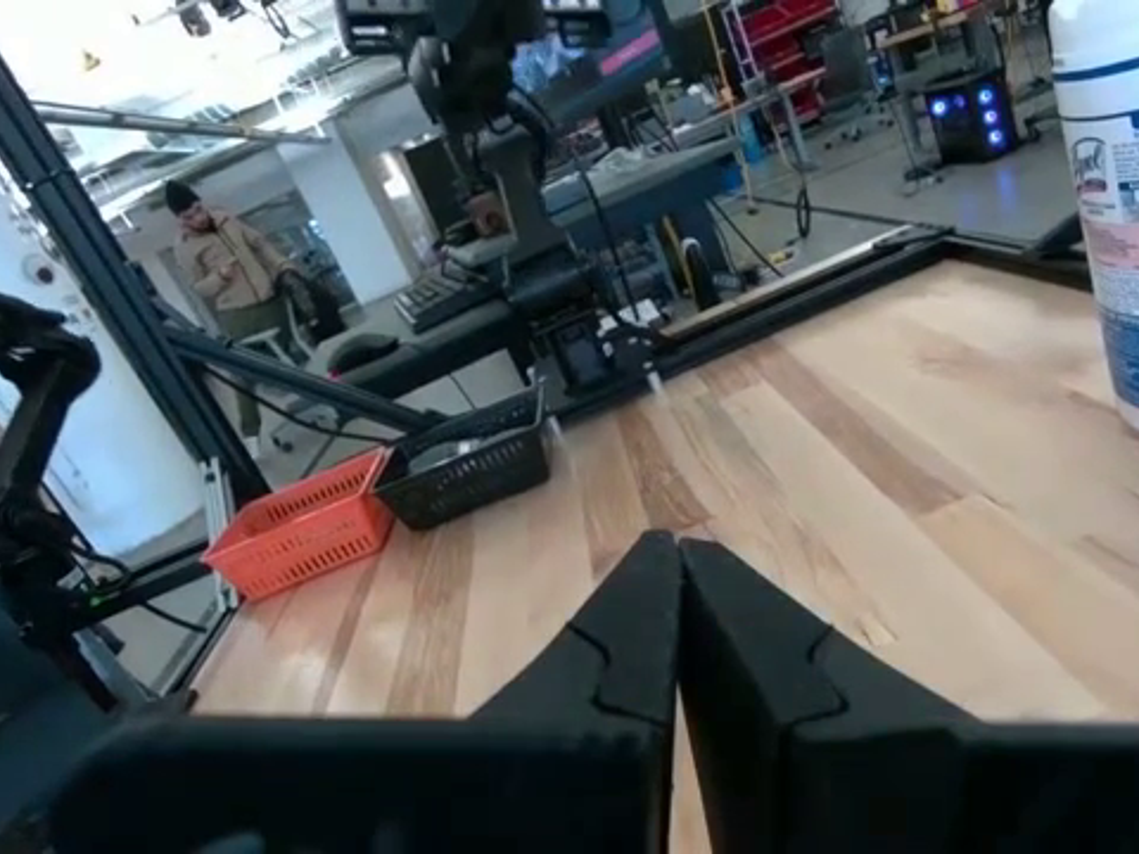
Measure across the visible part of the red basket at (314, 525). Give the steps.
Physical size ≈ 14.5 cm
Opposite edges: (216, 569), (375, 501)
Size in pixels = sqrt((375 - 216)^2 + (569 - 501)^2) = 173 px
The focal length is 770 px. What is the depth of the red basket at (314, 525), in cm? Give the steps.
Depth = focal length * physical size / size in pixels = 770 * 14.5 / 173 = 64.5 cm
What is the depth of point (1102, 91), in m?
0.317
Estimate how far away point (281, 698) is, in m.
0.494
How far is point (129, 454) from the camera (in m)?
3.878
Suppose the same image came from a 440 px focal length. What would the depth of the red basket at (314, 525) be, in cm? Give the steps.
Depth = focal length * physical size / size in pixels = 440 * 14.5 / 173 = 36.9 cm
